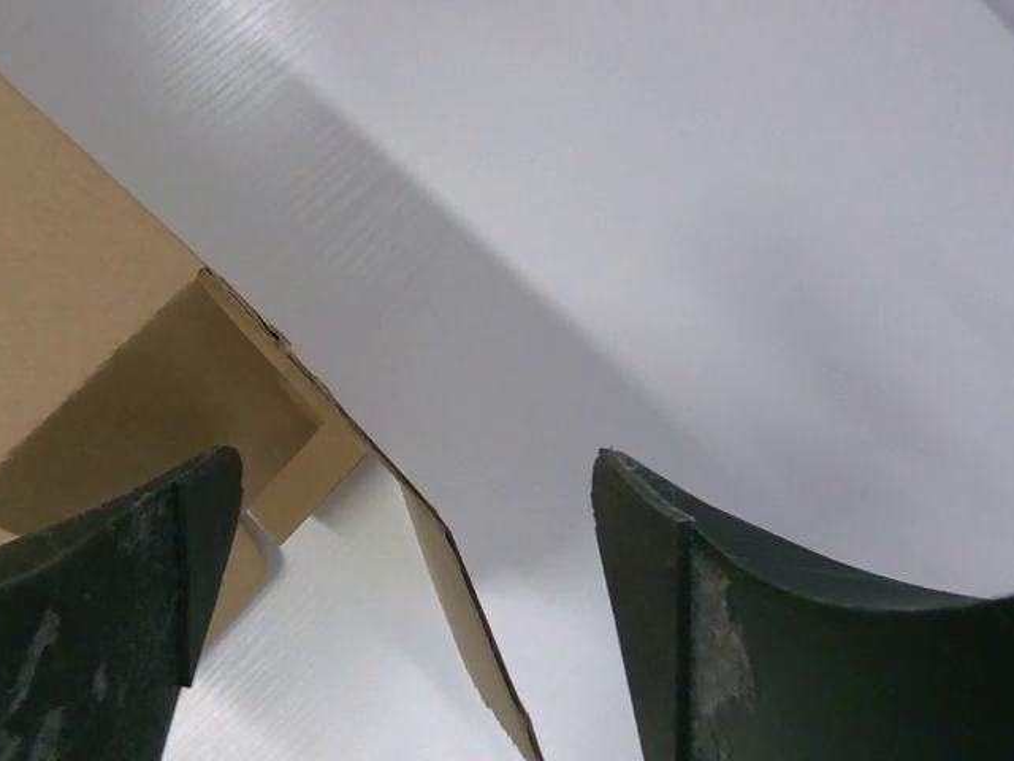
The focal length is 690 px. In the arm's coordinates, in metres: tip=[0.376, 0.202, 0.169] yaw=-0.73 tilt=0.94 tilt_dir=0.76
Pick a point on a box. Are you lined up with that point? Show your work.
Box: at (11, 355)
Where the gripper would land, going straight down: (392, 441)
Offset right in the image ≈ -0.072 m
Offset up in the image ≈ 0.021 m
Image right, in the arm's axes = (cos(yaw), sin(yaw)) = (cos(-0.73), sin(-0.73)) = (0.745, -0.667)
Image up, in the arm's axes = (-sin(yaw), cos(yaw)) = (0.667, 0.745)
Move = offset right × image right + offset up × image up = -0.072 × (0.745, -0.667) + 0.021 × (0.667, 0.745) = (-0.040, 0.064) m
Target = tip + move = (0.376, 0.202) + (-0.040, 0.064) = (0.336, 0.266) m
Length of the move = √((-0.040)² + 0.064²) = 0.075 m
Lined up (within 0.02 m)? 0.075 ≥ 0.02, so no
